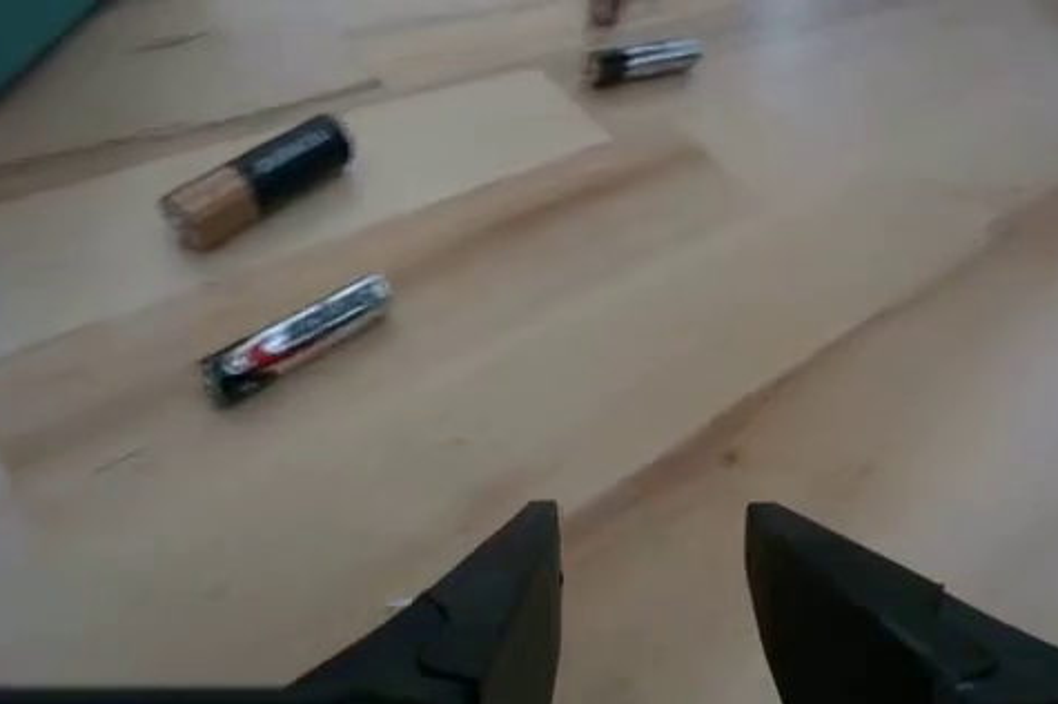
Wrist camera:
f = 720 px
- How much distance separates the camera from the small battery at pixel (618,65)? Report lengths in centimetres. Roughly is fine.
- Maybe 24 centimetres.
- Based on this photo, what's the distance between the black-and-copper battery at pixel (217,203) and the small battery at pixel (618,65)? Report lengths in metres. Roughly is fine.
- My estimate is 0.14 metres.
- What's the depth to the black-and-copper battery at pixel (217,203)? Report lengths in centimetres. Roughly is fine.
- The depth is 17 centimetres.
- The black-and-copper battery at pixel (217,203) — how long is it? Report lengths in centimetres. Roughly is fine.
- 5 centimetres end to end.
